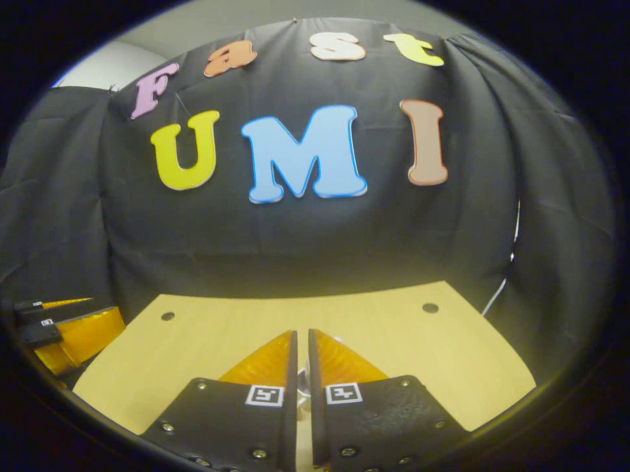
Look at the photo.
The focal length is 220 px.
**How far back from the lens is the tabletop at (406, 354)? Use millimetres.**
370 mm

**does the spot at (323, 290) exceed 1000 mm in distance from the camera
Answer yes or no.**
no

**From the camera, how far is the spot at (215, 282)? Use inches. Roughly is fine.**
27 in

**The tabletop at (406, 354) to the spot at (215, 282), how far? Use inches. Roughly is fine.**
26 in

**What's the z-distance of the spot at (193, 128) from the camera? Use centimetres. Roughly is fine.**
51 cm

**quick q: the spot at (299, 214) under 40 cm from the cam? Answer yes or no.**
no

